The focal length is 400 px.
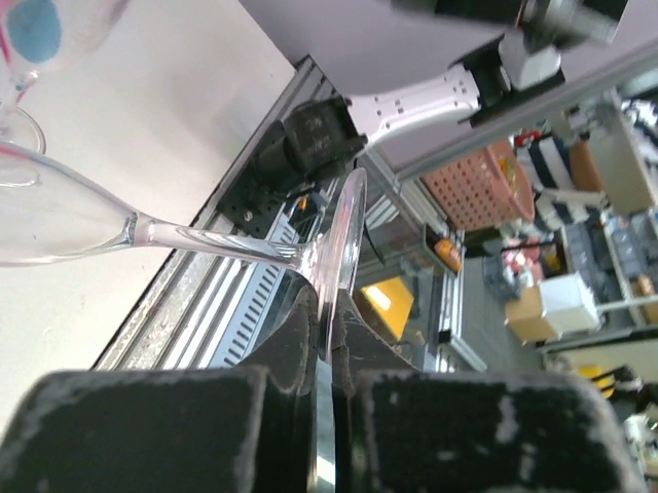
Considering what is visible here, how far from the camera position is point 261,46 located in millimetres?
638

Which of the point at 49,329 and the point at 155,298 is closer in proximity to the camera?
the point at 49,329

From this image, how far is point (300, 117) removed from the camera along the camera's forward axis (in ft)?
1.434

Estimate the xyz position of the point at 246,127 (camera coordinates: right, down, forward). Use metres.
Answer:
(-0.118, -0.165, 0.551)

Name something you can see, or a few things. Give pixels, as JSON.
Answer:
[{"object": "wine glass", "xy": [62, 211]}]

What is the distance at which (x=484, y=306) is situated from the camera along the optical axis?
3.344m

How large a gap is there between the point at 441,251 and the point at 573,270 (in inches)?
150.95

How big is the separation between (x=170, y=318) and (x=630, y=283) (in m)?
4.369

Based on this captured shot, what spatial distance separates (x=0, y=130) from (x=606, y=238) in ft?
15.151

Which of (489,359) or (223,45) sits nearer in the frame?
(223,45)

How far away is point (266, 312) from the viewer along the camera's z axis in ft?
1.552

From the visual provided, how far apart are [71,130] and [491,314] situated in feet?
11.510

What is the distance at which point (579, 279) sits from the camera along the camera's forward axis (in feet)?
11.519

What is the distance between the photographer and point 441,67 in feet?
2.243

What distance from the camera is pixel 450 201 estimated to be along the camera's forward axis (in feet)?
3.135

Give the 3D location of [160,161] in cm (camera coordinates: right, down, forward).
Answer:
(-18.5, -9.2, 43.1)

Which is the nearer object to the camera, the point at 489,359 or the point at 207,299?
the point at 207,299

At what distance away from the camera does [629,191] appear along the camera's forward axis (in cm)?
87.4
